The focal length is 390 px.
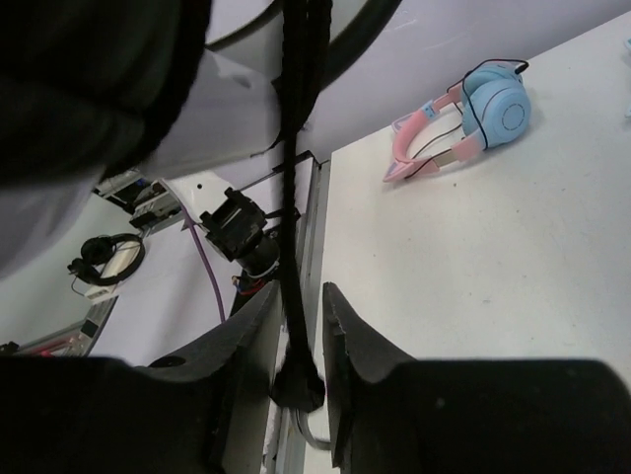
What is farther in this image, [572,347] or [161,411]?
[572,347]

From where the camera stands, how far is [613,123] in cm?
45.3

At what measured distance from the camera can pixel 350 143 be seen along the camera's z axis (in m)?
0.775

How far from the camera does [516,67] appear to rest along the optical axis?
52.5cm

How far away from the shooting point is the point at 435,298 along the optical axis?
42.3cm

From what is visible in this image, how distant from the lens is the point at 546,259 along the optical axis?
383 mm

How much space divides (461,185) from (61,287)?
110.0cm

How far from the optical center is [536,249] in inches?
15.62

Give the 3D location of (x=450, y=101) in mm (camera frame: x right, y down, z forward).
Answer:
(225, -238, 645)

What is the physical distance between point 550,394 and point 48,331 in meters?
1.194

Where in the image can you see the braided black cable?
(289, 197)

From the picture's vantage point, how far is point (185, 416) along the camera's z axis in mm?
41

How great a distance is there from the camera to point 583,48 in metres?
0.580

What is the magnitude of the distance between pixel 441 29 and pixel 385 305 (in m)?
0.499

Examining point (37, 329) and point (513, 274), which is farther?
point (37, 329)

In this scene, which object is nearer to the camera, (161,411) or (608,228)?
(161,411)

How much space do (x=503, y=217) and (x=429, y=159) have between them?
0.464 feet

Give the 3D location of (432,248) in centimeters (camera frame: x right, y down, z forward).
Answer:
(14.3, 0.7, 47.4)
